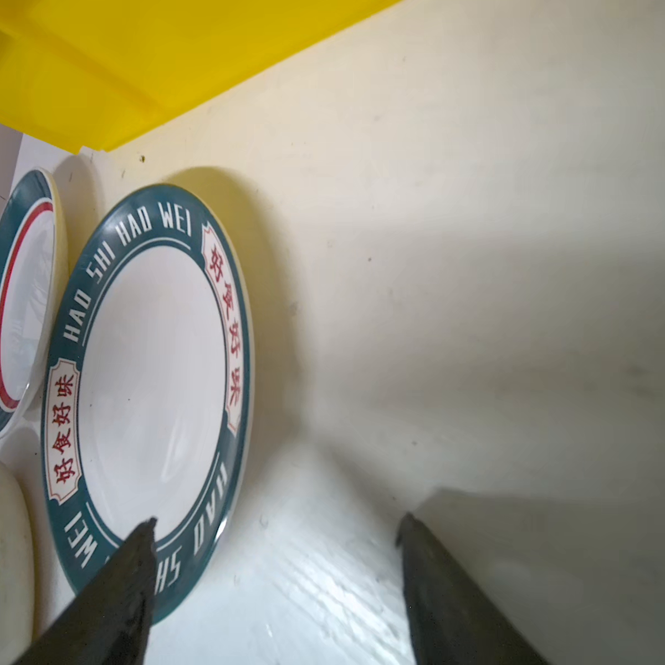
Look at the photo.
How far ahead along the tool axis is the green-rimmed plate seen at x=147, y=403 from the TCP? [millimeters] Roughly 83 millimetres
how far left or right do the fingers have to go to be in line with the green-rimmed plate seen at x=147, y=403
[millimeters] Left by 62 millimetres
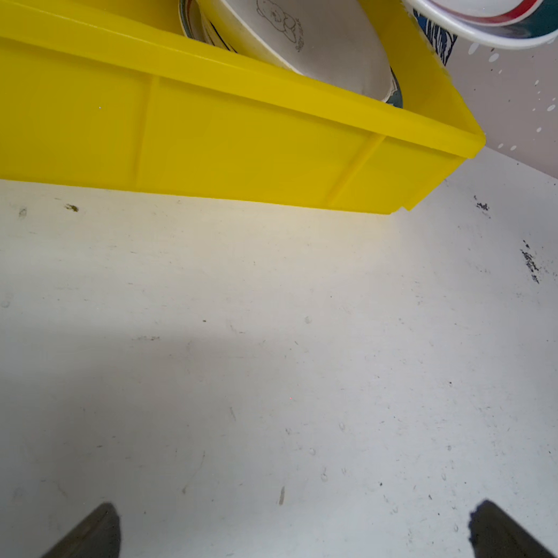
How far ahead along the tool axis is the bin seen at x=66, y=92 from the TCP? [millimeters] Roughly 127 millimetres
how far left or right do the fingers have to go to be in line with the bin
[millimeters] Left by 100 millimetres
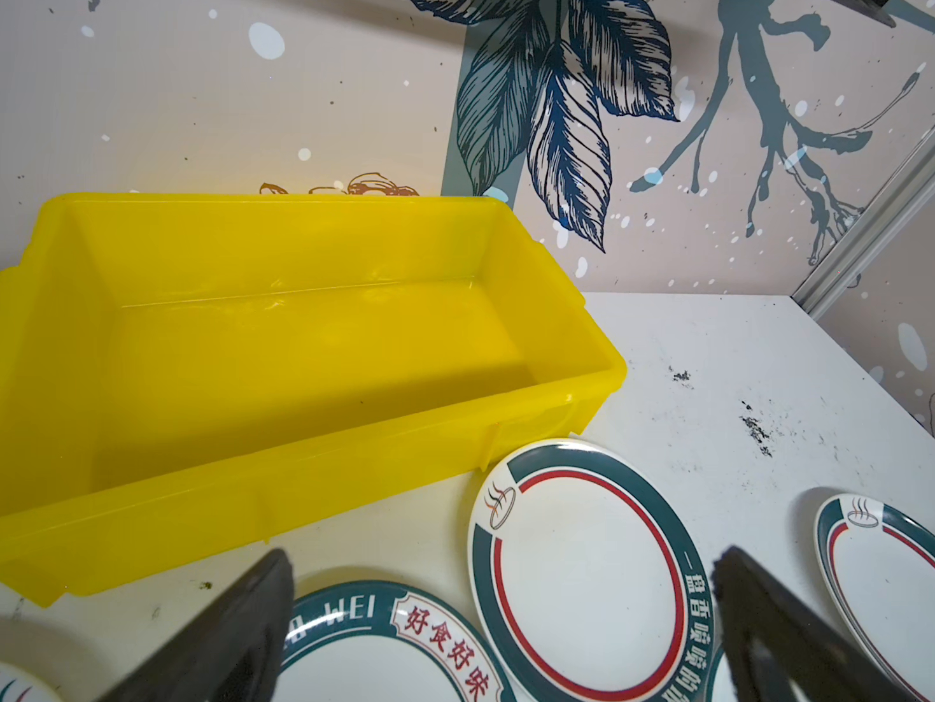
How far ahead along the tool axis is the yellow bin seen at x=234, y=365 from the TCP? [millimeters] Roughly 239 millimetres
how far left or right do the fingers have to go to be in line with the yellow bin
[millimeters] Left by 213 millimetres
